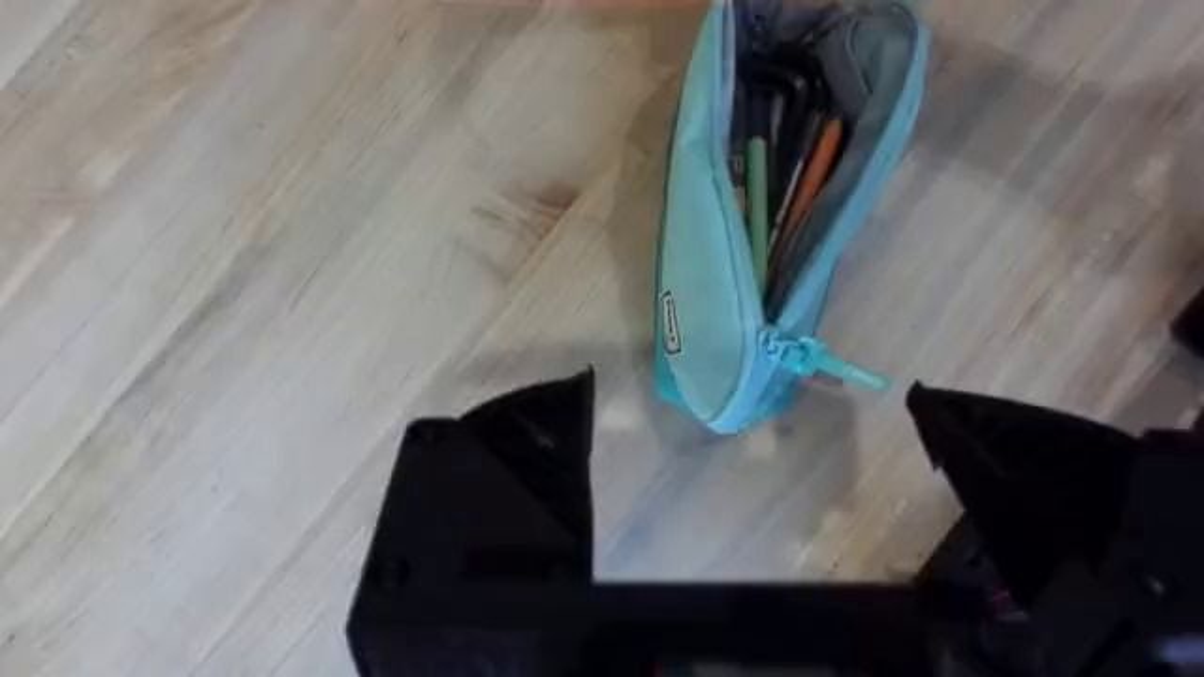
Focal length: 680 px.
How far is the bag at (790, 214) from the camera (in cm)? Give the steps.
True size: about 9.5 cm
Endpoints: (664, 198), (860, 223)
Apparent size = sqrt((860 - 664)^2 + (223 - 198)^2) = 198 px
Distance from the camera = focal length * true size / apparent size = 680 * 9.5 / 198 = 32.6 cm
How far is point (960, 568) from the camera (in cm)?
37.9
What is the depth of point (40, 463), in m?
0.411
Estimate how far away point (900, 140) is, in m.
0.330
